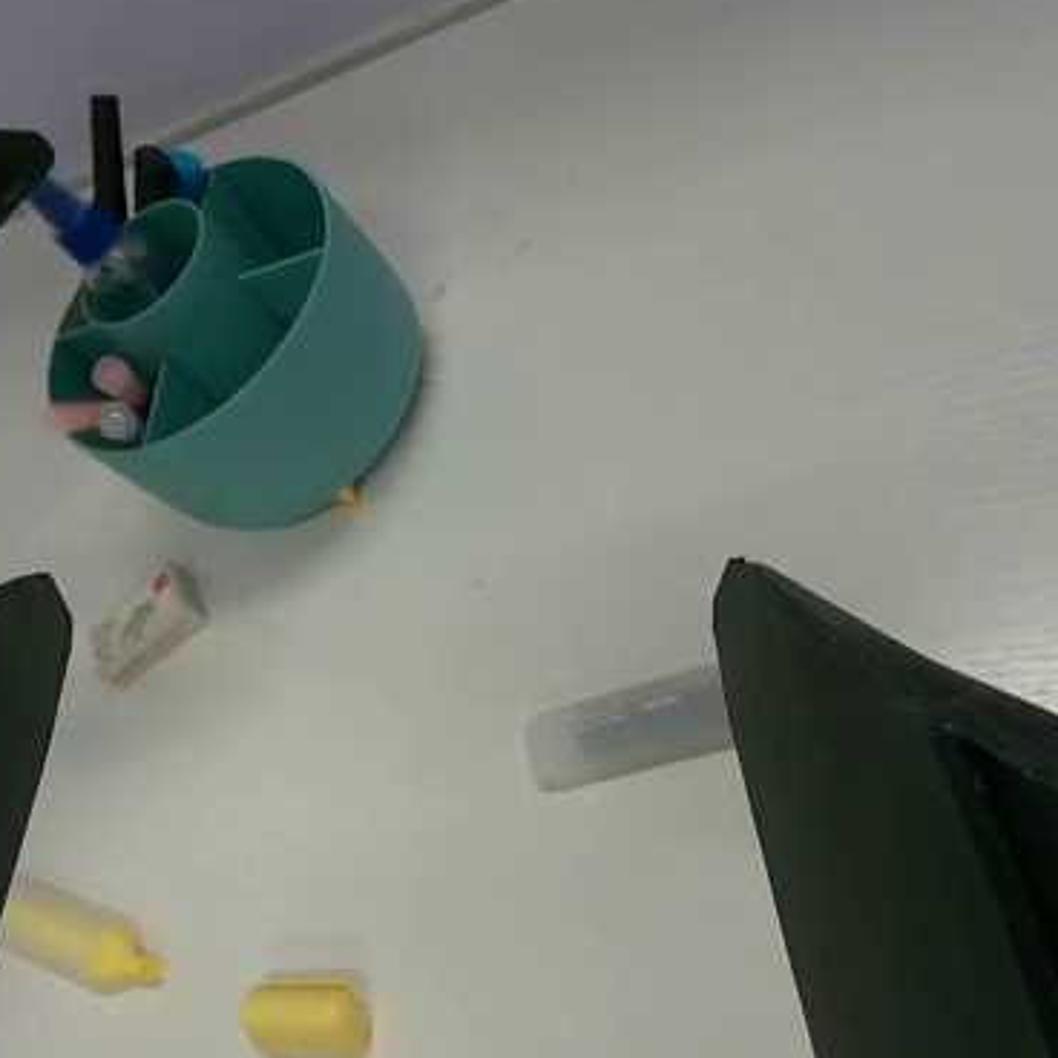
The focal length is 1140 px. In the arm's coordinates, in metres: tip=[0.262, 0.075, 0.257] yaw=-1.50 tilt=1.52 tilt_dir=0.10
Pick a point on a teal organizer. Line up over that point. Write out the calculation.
Teal organizer: pixel (323, 352)
Going straight down, the gripper lands at: (852, 955)
Error right in the image ≈ -0.128 m
Error up in the image ≈ 0.216 m
Image right, in the arm's axes = (cos(yaw), sin(yaw)) = (cos(-1.50), sin(-1.50)) = (0.071, -0.997)
Image up, in the arm's axes = (-sin(yaw), cos(yaw)) = (0.997, 0.071)
Move = error right × image right + error up × image up = -0.128 × (0.071, -0.997) + 0.216 × (0.997, 0.071) = (0.206, 0.143) m
Goal = tip + move = (0.262, 0.075) + (0.206, 0.143) = (0.468, 0.218) m
Length of the move = √(0.206² + 0.143²) = 0.251 m
Lined up to begin with (within 0.02 m)? 0.251 ≥ 0.02, so no
